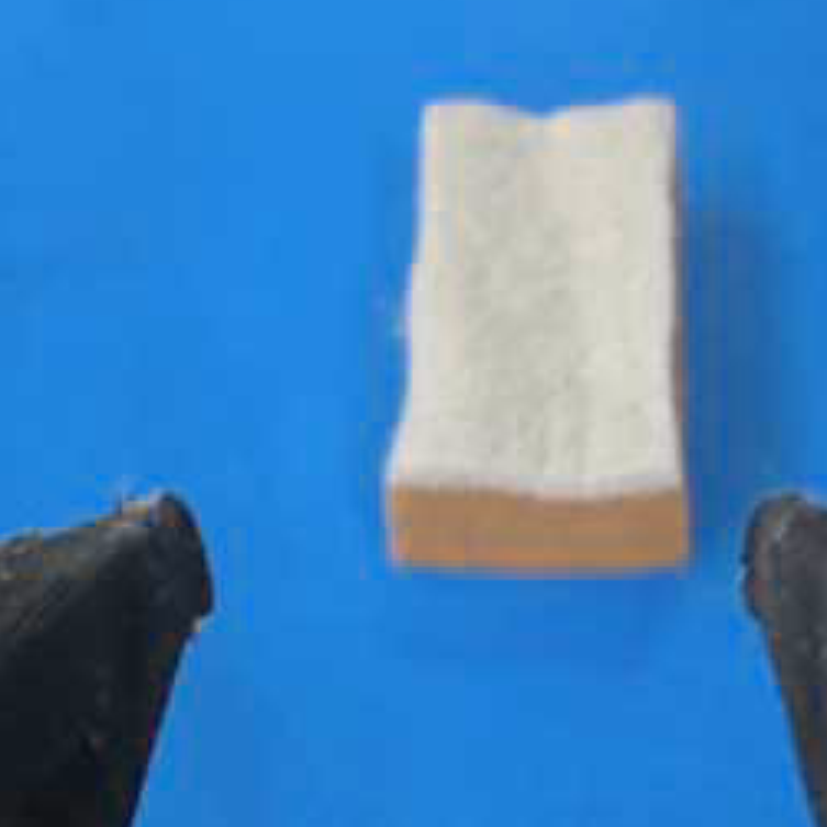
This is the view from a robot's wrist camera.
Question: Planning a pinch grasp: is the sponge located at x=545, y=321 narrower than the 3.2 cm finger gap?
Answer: No

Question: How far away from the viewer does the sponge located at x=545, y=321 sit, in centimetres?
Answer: 42.6

